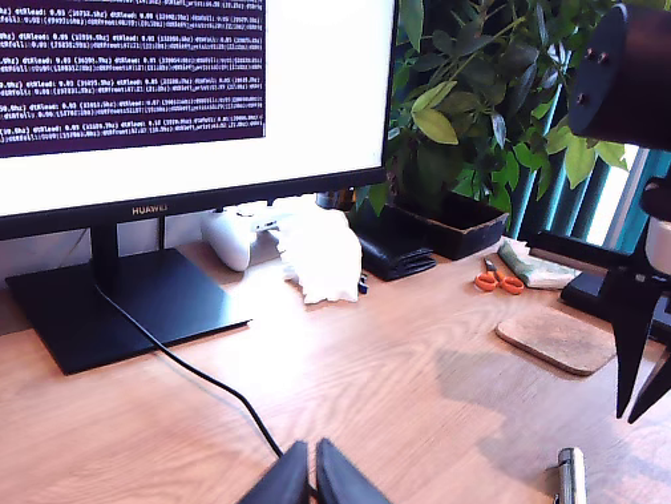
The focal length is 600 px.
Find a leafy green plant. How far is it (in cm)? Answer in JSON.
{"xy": [484, 67], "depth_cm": 67.8}
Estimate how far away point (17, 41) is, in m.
0.402
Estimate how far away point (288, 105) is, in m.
0.553
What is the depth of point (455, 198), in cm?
86.7
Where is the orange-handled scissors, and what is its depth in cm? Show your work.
Location: (492, 278)
Endpoints: (482, 273), (516, 294)
Size in the image = sqrt((516 - 482)^2 + (294 - 273)^2) = 40 px
Real size ≈ 4.7 cm
Depth = focal length * real size / size in the image = 600 * 4.7 / 40 = 70.5 cm
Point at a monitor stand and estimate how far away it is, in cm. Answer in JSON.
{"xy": [165, 291], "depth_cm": 61.8}
